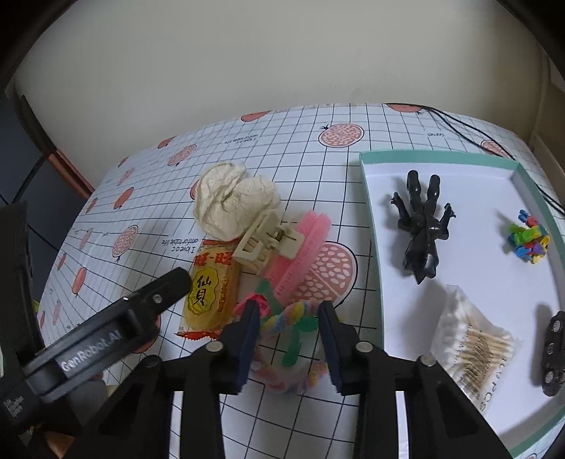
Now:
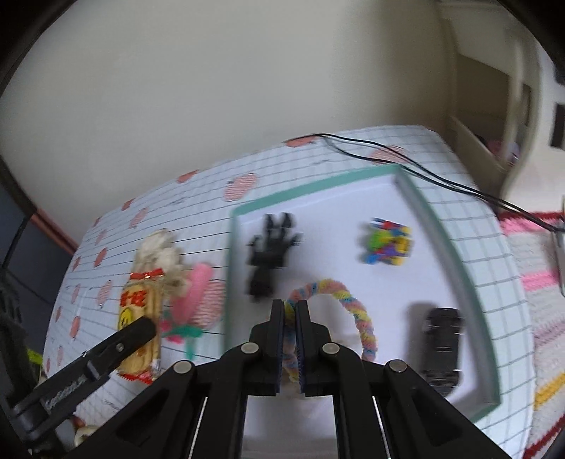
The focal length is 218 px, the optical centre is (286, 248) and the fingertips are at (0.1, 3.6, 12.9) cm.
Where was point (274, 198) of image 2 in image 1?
[400, 156]
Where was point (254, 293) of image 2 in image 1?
[410, 266]
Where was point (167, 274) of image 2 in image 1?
[267, 220]
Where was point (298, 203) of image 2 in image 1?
[427, 170]
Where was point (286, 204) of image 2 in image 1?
[415, 167]
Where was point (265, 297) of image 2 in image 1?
[416, 272]
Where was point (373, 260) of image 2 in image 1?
[521, 253]
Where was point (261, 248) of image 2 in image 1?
[408, 209]
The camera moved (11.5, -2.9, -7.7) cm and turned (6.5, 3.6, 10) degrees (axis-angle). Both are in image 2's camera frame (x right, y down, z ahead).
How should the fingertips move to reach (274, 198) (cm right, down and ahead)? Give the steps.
In image 1: (400, 156)
Lens distortion: too large to triangulate
Depth by eye ≈ 27.8 cm
Right of the camera = (x - centre x) · depth / focal length = (274 - 286) · 27.8 / 218 = -1.5 cm
Down from the camera = (y - centre y) · depth / focal length = (198 - 248) · 27.8 / 218 = -6.4 cm
From the fingertips = (right, down, depth) - fingertips = (-1.5, -6.4, 27.8) - (0.1, 3.6, 12.9) = (-1.6, -10.0, 14.9) cm
Would closing now pinch that exact spot? no
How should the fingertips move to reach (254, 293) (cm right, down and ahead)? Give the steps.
In image 1: (410, 266)
Lens distortion: too large to triangulate
Depth by eye ≈ 21.0 cm
Right of the camera ≈ -3.2 cm
Down from the camera ≈ 4.5 cm
From the fingertips = (right, down, depth) - fingertips = (-3.2, 4.5, 21.0) - (0.1, 3.6, 12.9) = (-3.3, 0.9, 8.1) cm
Would closing now pinch that exact spot? no
